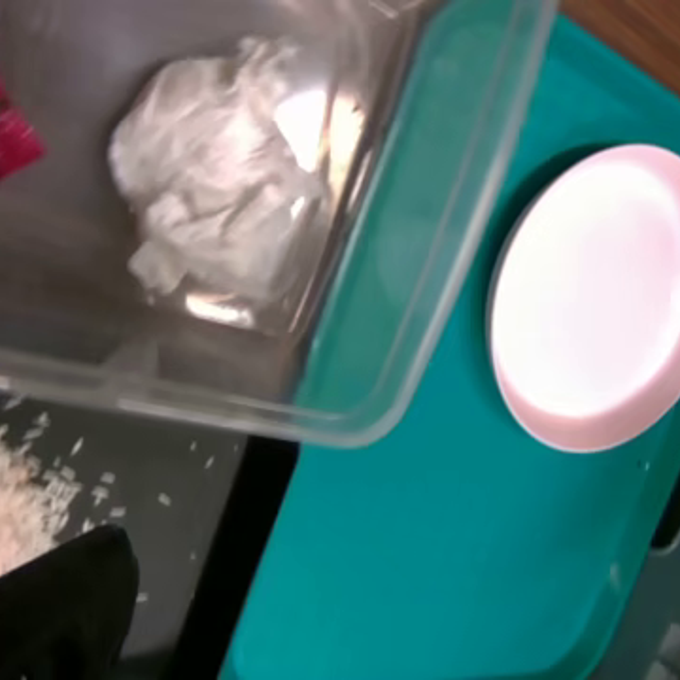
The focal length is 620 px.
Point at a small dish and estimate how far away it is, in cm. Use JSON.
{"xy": [611, 267], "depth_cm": 38.0}
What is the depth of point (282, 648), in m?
0.345
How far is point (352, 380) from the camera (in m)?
0.242
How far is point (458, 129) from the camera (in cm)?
23.1
